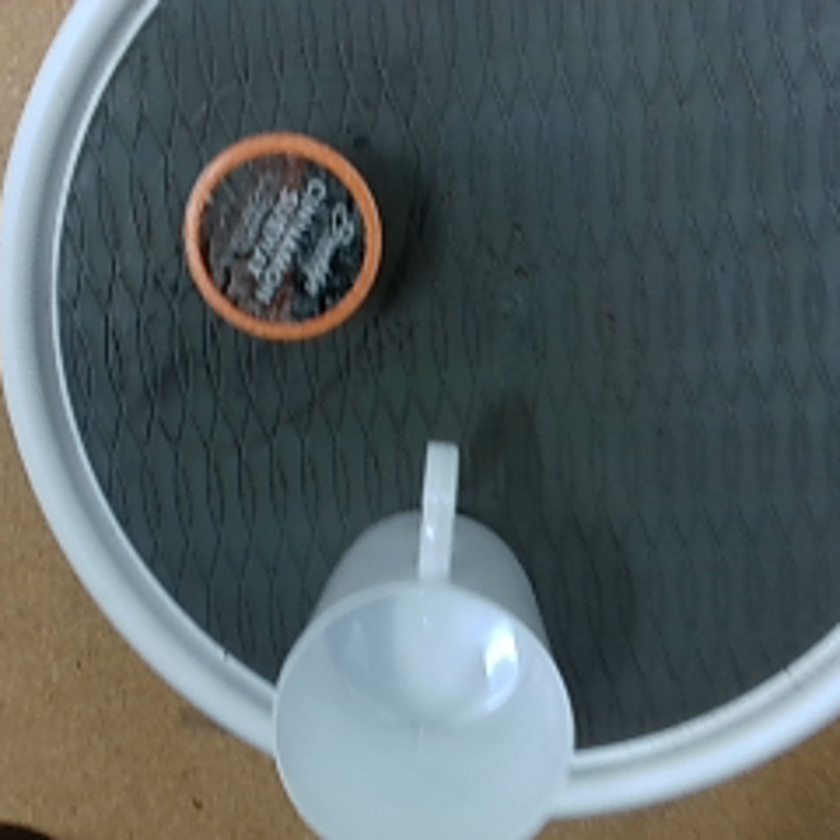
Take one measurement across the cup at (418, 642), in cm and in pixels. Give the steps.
Physical size ~ 5.8 cm
Edges: (299, 642), (544, 642)
Apparent size = 544 - 299 = 245 px
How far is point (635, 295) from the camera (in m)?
0.32
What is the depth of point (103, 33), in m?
0.30
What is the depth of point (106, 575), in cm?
33.2
